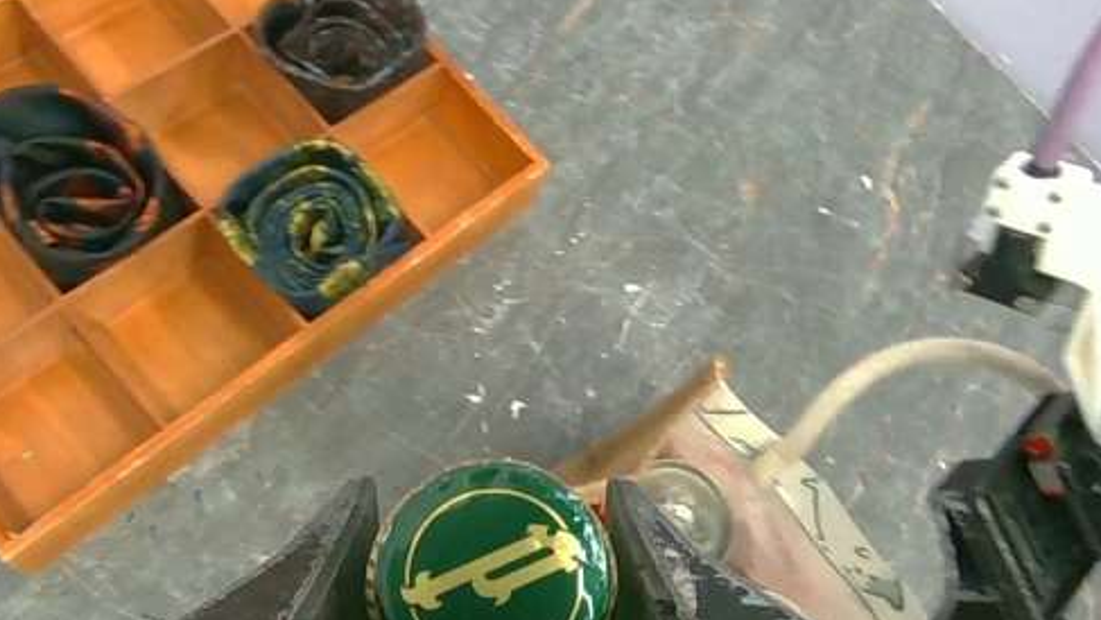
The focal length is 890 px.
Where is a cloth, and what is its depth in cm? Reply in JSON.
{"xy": [77, 184], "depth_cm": 44.9}
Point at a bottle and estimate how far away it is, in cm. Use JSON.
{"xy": [489, 569], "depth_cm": 11.1}
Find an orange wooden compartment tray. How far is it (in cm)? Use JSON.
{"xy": [48, 406], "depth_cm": 44.9}
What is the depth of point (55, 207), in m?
0.438
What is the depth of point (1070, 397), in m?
0.266
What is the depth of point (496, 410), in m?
0.506
